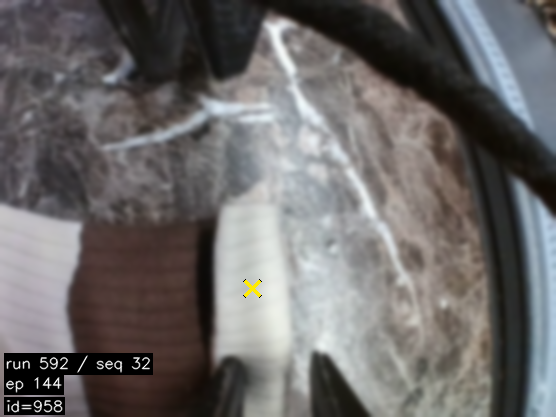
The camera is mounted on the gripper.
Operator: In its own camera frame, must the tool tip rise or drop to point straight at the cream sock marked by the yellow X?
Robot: up
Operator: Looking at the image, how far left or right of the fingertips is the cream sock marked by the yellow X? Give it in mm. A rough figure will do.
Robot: left: 8
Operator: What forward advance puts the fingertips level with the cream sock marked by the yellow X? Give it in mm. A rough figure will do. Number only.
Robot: 9
